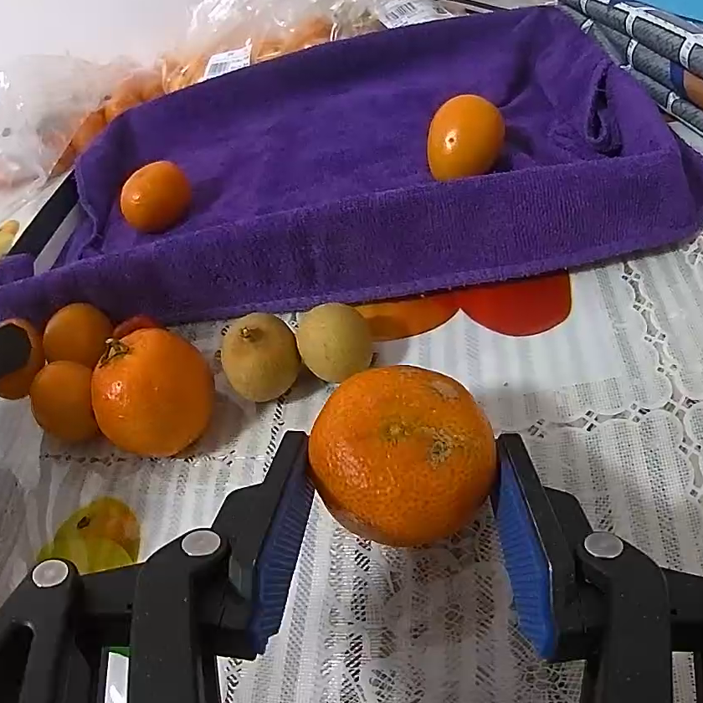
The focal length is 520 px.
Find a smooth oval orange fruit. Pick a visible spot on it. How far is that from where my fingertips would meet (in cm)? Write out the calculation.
Where the fingertips would meet: at (407, 455), depth ≈ 12.9 cm
Smooth oval orange fruit: at (464, 144), depth ≈ 20.3 cm
Forward = object depth - fingertip depth = 20.3 - 12.9 = 7.4 cm
Right of the fingertips ≈ 2.5 cm
Down from the fingertips ≈ -10.7 cm
Total distance = sqrt(forward^2 + right^2 + down^2) = sqrt(7.4^2 + 2.5^2 + (-10.7)^2) = 13.2 cm
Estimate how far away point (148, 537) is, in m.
0.138
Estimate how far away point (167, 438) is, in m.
0.144
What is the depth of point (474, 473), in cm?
9.9
